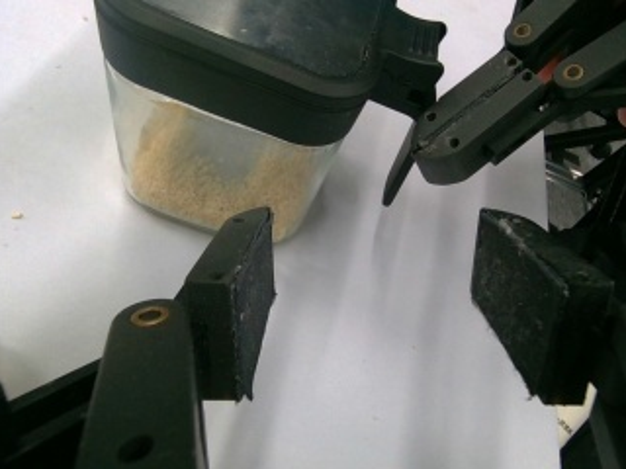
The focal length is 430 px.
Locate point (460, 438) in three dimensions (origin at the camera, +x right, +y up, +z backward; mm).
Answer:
(57, -79, -161)

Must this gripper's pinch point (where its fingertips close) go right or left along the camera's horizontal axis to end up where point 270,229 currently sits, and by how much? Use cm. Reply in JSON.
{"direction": "left", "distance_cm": 2.5}

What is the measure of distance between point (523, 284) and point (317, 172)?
0.257 ft

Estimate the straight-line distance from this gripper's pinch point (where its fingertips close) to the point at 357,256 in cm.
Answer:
7.7

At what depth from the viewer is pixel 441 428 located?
6.32 inches

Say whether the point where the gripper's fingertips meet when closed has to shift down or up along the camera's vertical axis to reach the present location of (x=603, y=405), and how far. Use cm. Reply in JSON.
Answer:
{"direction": "down", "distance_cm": 2.4}

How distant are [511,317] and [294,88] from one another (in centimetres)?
7.1

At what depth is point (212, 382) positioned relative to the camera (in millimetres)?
75

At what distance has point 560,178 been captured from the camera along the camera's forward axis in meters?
1.286

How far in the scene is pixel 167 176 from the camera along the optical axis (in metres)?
0.143

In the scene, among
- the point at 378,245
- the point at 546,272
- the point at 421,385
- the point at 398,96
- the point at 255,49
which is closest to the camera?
the point at 546,272

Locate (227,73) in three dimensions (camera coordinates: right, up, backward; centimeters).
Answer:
(-2.0, 3.9, -10.3)

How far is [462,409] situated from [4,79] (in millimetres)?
230

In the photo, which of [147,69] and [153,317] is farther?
[147,69]

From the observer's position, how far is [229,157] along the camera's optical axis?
0.129 m

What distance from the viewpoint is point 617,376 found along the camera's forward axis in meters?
0.061

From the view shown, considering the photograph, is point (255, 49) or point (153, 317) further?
point (255, 49)

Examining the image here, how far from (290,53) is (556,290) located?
80mm

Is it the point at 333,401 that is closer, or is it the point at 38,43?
the point at 333,401

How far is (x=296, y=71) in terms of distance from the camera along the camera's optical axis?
4.08 inches

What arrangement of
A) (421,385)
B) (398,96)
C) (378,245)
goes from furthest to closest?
1. (378,245)
2. (421,385)
3. (398,96)

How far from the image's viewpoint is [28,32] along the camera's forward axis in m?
0.195

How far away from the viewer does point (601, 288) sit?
0.204ft

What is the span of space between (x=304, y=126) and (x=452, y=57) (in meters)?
0.213

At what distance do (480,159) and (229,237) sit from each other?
8.3 centimetres

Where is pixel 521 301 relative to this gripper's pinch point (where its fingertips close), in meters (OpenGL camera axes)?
(0.023, -0.010, 0.036)

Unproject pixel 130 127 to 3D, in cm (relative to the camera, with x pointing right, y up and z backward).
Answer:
(-5.4, 3.1, -12.7)
